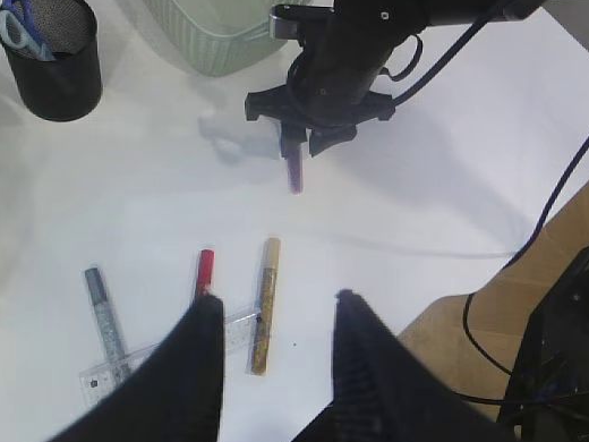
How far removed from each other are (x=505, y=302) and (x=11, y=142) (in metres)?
1.37

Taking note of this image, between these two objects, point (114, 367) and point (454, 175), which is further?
point (454, 175)

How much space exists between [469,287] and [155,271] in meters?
0.33

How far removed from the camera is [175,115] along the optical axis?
58.9 cm

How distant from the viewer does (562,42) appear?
77.1cm

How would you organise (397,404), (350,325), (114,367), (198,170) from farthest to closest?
(198,170) → (114,367) → (350,325) → (397,404)

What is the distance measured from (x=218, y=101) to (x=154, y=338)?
26.2 cm

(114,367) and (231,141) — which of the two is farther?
(231,141)

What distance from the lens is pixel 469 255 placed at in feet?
2.03

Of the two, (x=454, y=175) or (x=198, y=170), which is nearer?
(x=198, y=170)

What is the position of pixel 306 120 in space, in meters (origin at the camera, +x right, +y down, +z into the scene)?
(0.011, -0.088, 0.486)

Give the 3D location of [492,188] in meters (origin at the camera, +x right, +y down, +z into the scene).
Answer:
(0.228, -0.038, 0.658)

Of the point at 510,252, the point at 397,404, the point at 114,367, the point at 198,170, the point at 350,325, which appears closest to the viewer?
the point at 397,404

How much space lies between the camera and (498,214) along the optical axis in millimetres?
648

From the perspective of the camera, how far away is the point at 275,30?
444 mm

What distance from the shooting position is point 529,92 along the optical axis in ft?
2.38

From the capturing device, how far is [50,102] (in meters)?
0.52

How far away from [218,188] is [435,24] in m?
0.28

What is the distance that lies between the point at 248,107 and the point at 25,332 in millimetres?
277

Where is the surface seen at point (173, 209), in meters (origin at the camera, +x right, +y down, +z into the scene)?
(-0.121, -0.012, 0.552)

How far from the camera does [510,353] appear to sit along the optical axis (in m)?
1.52

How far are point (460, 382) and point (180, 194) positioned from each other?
1.04 m

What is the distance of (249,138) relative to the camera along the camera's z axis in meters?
0.60
